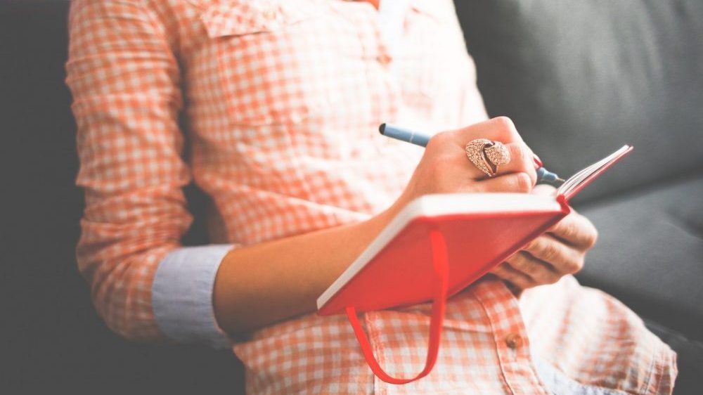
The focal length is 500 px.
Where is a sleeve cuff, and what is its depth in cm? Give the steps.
Pixel: (189, 295)
Edges: (188, 247), (189, 342)
Size in the image = sqrt((189 - 188)**2 + (342 - 247)**2) = 95 px
Physical size ~ 7.9 cm
Distance from the camera = focal length * physical size / size in the image = 500 * 7.9 / 95 = 41.6 cm
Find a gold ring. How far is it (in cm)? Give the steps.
Pixel: (487, 154)
Edges: (466, 147), (509, 162)
Size in the image = sqrt((509 - 466)**2 + (162 - 147)**2) = 46 px
Physical size ~ 3.0 cm
Distance from the camera = focal length * physical size / size in the image = 500 * 3.0 / 46 = 32.6 cm
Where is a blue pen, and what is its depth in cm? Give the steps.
Pixel: (426, 138)
Edges: (378, 126), (562, 181)
Size in the image = sqrt((562 - 378)**2 + (181 - 126)**2) = 192 px
Physical size ~ 14.7 cm
Distance from the camera = focal length * physical size / size in the image = 500 * 14.7 / 192 = 38.3 cm
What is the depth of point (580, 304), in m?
0.504
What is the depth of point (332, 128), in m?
0.439
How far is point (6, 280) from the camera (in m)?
0.439
